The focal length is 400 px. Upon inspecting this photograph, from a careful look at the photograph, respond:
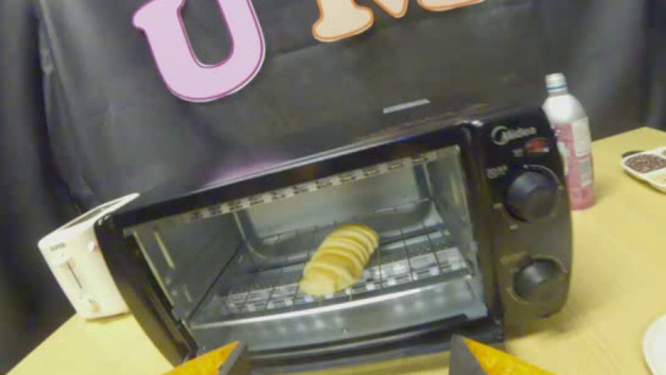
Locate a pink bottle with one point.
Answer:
[570, 157]

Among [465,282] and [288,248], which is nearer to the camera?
[465,282]

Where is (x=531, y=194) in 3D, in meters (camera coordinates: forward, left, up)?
(0.225, -0.121, -0.005)

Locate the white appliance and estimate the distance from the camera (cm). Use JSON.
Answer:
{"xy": [87, 268], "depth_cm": 48.9}

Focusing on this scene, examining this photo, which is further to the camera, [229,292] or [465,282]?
[229,292]

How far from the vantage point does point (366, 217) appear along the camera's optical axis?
1.563ft

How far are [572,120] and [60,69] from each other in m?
1.06

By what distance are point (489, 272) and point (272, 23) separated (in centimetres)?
64.1

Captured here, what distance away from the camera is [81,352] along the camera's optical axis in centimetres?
42.0

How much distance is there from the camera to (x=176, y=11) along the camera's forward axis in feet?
2.34

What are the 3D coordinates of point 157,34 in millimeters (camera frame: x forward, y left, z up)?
(738, 376, 371)

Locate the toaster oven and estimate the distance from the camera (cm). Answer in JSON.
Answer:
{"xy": [342, 237], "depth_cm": 34.4}

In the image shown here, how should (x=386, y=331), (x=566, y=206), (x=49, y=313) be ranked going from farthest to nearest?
(x=49, y=313)
(x=386, y=331)
(x=566, y=206)

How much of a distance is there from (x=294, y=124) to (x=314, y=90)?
0.08m

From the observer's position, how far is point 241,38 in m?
0.71

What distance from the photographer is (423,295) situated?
31.6 cm

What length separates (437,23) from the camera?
0.64m

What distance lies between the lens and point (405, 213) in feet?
1.50

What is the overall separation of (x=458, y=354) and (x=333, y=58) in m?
0.66

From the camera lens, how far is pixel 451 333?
0.911 ft
